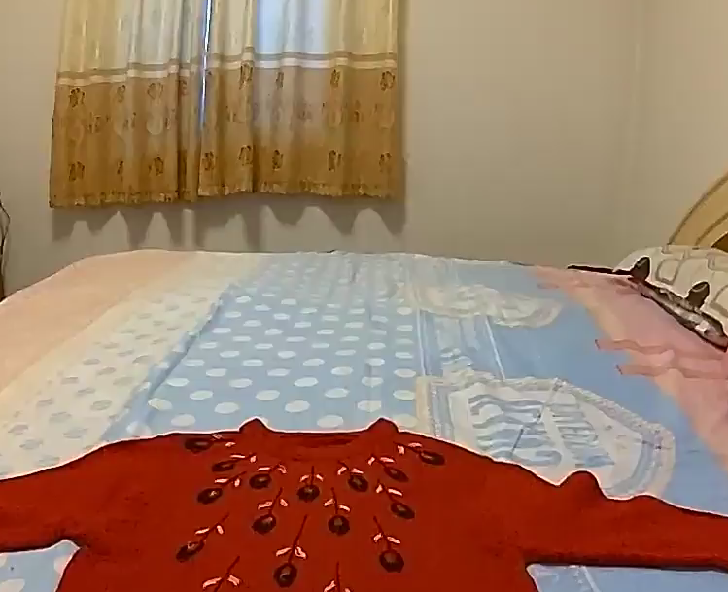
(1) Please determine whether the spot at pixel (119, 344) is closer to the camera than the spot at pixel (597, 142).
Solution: yes
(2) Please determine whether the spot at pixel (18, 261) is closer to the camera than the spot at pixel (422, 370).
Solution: no
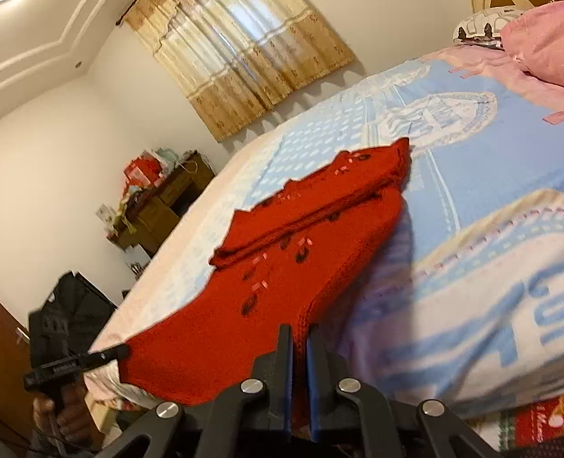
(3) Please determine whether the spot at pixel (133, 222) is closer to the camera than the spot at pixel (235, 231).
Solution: no
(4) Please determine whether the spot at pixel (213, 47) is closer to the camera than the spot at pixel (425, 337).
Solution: no
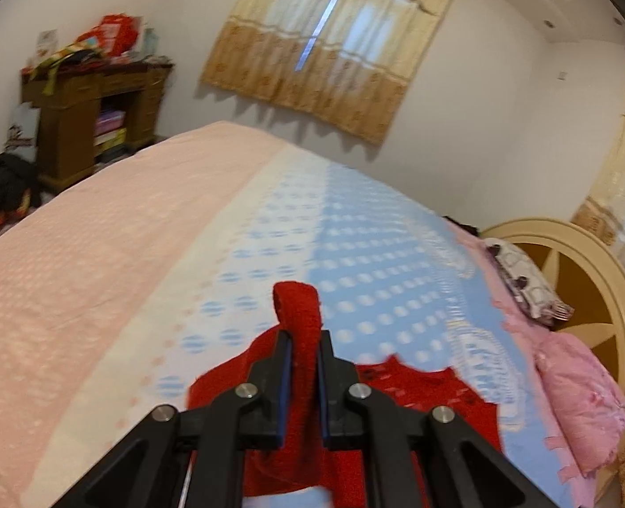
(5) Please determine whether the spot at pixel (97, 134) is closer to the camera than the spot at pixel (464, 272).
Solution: no
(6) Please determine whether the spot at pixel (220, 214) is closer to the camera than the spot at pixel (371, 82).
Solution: yes
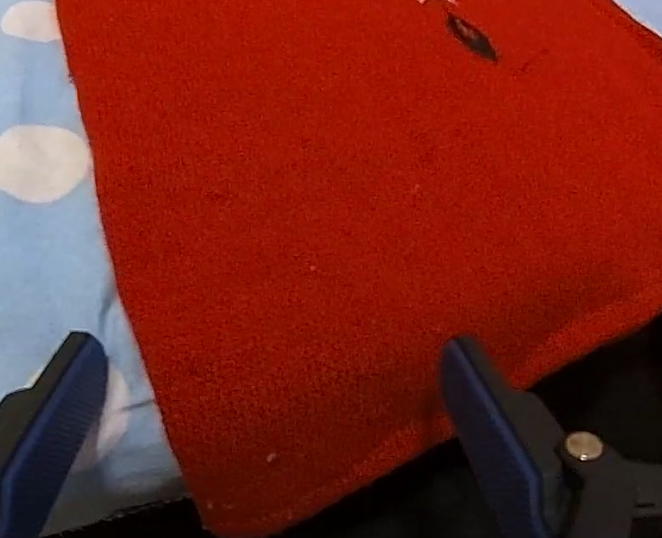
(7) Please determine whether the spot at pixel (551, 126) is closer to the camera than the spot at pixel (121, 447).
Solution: no
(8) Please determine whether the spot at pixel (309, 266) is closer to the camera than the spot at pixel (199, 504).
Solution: no
